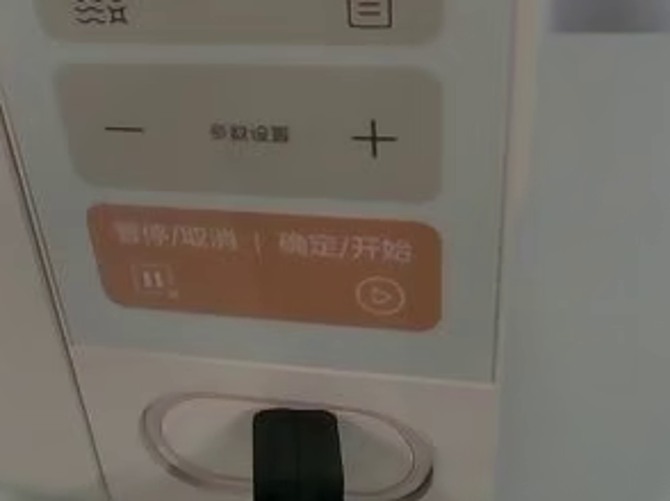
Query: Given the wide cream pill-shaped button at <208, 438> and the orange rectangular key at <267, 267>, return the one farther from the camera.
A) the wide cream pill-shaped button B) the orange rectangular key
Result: A)
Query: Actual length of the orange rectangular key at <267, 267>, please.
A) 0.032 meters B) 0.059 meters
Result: B)
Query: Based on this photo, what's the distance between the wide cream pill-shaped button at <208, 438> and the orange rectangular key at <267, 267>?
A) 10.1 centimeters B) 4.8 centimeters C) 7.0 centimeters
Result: B)
